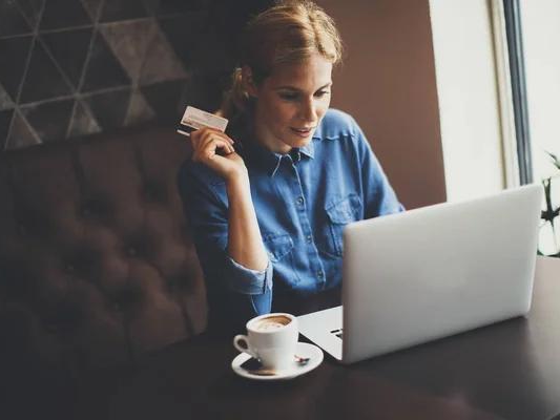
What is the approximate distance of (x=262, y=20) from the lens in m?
1.29

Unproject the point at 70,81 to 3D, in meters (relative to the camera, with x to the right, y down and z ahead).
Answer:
(-0.52, -0.32, 1.67)

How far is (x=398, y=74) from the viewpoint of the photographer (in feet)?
5.69

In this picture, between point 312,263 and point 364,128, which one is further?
point 364,128

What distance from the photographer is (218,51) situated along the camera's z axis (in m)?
1.85

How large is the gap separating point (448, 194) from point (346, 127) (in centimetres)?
39

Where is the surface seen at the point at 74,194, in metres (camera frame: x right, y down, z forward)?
(-0.47, -0.03, 1.53)

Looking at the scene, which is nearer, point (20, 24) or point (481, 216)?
point (481, 216)

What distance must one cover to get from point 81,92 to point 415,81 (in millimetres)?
843

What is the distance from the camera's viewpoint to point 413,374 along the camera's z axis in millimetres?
835

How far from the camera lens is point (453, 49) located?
5.51 feet

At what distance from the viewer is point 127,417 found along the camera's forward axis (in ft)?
2.67

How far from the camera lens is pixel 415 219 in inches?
32.8

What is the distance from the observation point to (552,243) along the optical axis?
6.01 ft

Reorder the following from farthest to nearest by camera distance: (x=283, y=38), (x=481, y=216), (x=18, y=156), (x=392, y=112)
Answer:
(x=392, y=112)
(x=18, y=156)
(x=283, y=38)
(x=481, y=216)

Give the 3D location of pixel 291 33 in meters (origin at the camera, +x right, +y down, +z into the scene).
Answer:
(0.02, -0.33, 1.23)

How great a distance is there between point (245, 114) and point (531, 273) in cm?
70

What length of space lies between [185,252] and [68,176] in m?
0.34

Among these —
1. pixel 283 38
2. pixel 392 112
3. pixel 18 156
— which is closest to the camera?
pixel 283 38

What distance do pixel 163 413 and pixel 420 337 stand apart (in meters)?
0.35

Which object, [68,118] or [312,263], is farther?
[68,118]

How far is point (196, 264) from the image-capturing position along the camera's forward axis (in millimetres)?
1684

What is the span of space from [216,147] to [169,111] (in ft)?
1.88
